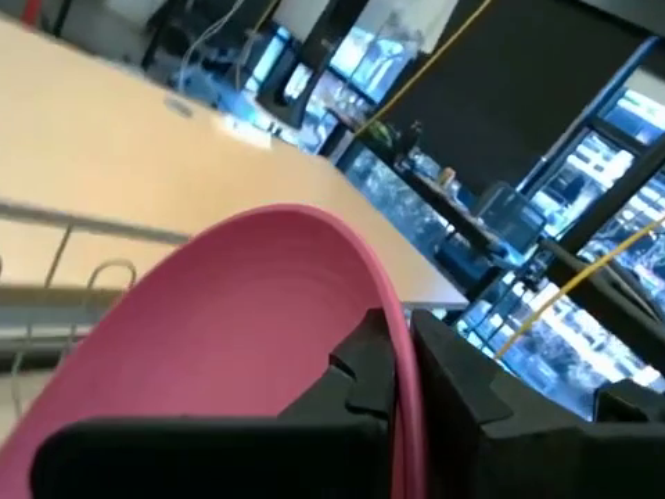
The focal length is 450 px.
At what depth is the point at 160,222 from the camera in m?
0.621

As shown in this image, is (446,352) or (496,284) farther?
(496,284)

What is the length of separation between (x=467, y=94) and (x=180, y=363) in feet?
11.310

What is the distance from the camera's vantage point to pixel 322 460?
0.113 feet

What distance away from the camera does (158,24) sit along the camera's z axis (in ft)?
11.242

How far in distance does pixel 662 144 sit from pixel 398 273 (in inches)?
23.53

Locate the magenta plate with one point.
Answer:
(219, 345)

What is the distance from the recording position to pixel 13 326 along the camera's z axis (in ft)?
1.195

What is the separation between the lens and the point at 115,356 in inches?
6.70

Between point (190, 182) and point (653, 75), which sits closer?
point (190, 182)

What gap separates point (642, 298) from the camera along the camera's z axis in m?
0.848

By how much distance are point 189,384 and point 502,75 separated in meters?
3.463

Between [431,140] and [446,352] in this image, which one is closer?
[446,352]

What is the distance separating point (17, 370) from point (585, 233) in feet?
3.142

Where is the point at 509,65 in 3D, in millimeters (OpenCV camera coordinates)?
(1244, -1292, 3107)

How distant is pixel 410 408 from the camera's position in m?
0.077

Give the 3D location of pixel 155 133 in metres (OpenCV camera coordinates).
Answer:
(-0.339, -0.222, 0.872)

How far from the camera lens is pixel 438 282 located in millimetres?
1237
